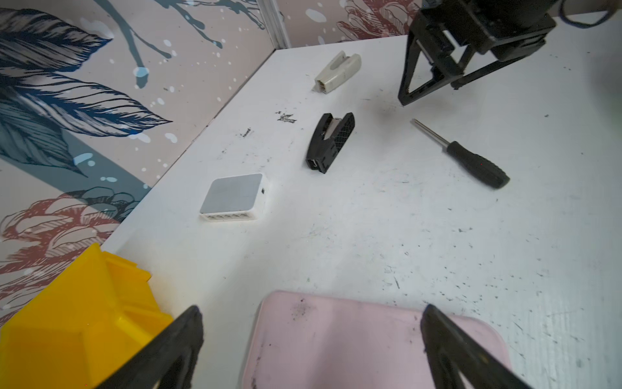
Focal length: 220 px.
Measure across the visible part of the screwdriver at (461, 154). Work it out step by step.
Real span ≈ 14.7 cm
Endpoints: (411, 121), (505, 184)
Span in pixels = √((505 - 411)² + (184 - 121)²) = 113 px
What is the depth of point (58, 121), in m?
0.373
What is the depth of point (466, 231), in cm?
22.9
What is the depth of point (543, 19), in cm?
19.8
